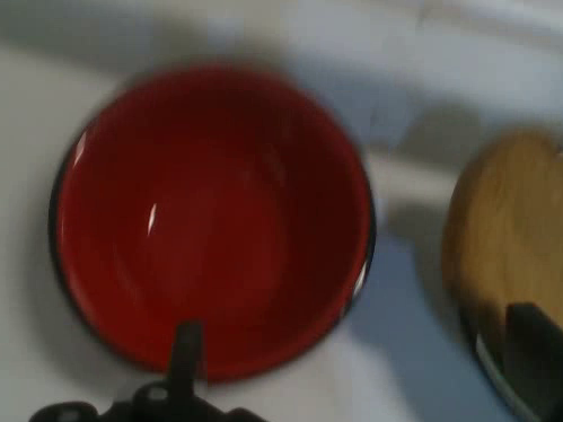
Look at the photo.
Q1. Which way along the image's horizontal axis does the bread need to go to meet the red bowl at pixel x=212, y=217? Choose left or right.
[A] right
[B] left
A1. B

Q2. Please say whether the red bowl at pixel x=212, y=217 is narrow enough for gripper fingers that open to 300 millimetres.
[A] No
[B] Yes
A2. B

